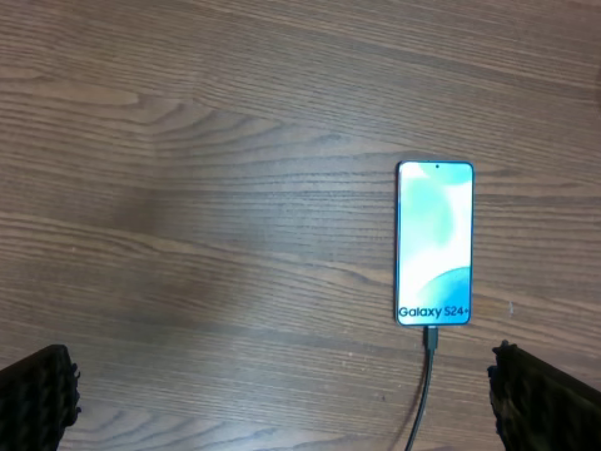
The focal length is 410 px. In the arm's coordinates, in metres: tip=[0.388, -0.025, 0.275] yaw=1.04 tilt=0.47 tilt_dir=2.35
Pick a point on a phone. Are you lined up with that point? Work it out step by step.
Phone: pixel (436, 182)
Where the gripper would land: (231, 260)
Error right in the image: about 0.192 m
Error up in the image: about 0.076 m
Image right, in the arm's axes = (cos(yaw), sin(yaw)) = (cos(1.04), sin(1.04)) = (0.506, 0.862)
Image up, in the arm's axes = (-sin(yaw), cos(yaw)) = (-0.862, 0.506)
Move = error right * image right + error up * image up = 0.192 * (0.506, 0.862) + 0.076 * (-0.862, 0.506) = (0.032, 0.204) m
Target = tip + move = (0.388, -0.025) + (0.032, 0.204) = (0.420, 0.179) m
Length of the move = sqrt(0.032^2 + 0.204^2) = 0.206 m
Lined up (within 0.02 m)? 0.206 >= 0.02, so no
